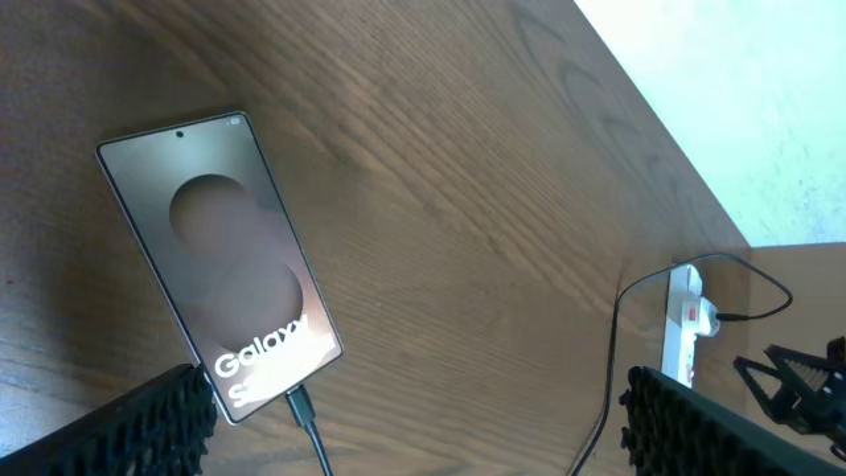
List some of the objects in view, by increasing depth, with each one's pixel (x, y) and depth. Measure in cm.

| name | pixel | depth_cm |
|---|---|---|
| smartphone | [201, 201] | 23.3 |
| black charging cable | [299, 401] | 26.2 |
| white power strip | [690, 315] | 61.4 |

